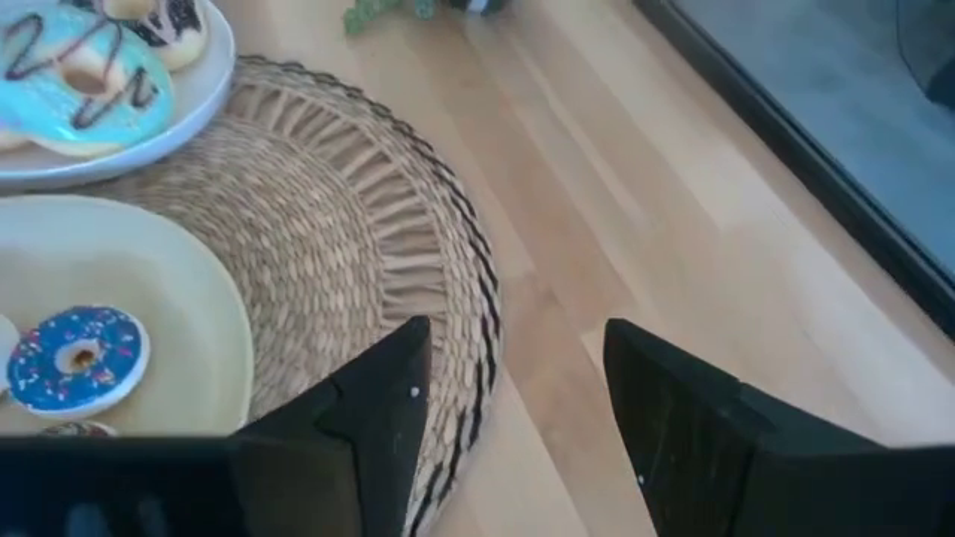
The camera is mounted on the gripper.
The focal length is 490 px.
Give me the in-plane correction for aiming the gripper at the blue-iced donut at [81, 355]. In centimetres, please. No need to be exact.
Left by 18 centimeters and down by 5 centimeters.

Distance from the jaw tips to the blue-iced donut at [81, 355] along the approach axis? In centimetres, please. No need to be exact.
8 centimeters.

